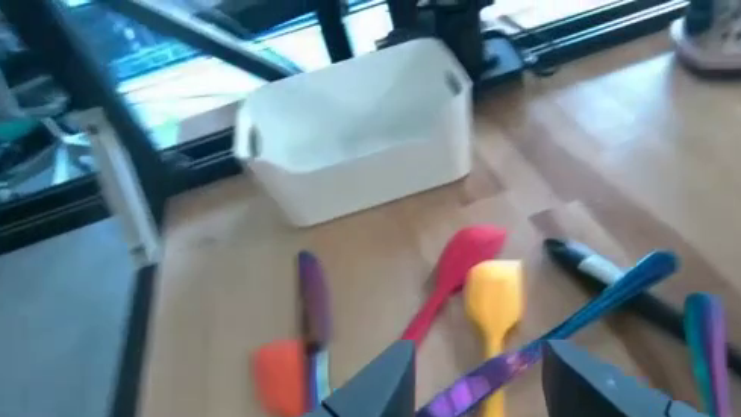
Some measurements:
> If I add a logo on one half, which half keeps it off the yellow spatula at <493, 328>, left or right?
Left.
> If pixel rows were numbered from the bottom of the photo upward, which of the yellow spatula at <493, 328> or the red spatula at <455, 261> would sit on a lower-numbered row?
The yellow spatula.
